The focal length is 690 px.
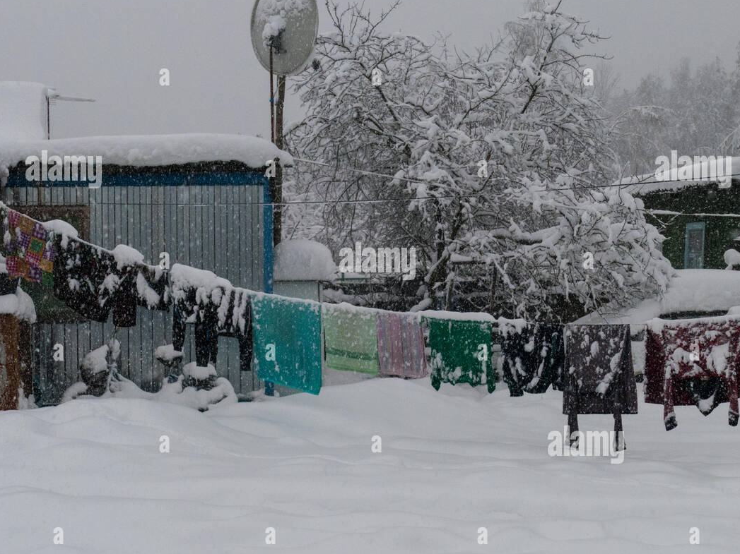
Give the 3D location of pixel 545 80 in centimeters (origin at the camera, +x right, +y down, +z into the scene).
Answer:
(336, -376, 1324)

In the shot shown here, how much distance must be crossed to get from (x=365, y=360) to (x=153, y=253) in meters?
3.75

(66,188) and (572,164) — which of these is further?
(572,164)

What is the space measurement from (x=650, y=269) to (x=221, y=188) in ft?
24.7

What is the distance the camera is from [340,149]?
14548 millimetres

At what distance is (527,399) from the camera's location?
12.1 meters

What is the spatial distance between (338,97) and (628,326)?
317 inches

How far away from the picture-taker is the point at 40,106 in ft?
39.8

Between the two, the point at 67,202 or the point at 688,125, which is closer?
the point at 67,202

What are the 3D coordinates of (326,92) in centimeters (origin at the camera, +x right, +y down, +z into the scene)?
(-88, -371, 1397)

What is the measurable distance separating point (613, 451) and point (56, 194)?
8.55 metres

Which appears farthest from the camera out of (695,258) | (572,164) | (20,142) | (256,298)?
(695,258)

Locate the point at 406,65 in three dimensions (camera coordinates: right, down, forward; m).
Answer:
(0.73, -4.30, 14.13)

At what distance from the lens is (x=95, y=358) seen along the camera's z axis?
10.0 m

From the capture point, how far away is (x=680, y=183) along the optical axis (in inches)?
712

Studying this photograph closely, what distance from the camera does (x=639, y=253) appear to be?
1222cm

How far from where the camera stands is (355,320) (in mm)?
8890

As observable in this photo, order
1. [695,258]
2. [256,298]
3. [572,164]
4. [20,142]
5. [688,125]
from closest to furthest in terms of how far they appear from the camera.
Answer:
1. [256,298]
2. [20,142]
3. [572,164]
4. [695,258]
5. [688,125]

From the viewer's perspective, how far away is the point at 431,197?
12.3 metres

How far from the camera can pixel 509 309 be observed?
13.6 m

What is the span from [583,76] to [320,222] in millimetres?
11583

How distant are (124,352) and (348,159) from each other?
21.1 ft

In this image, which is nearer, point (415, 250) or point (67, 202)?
point (67, 202)
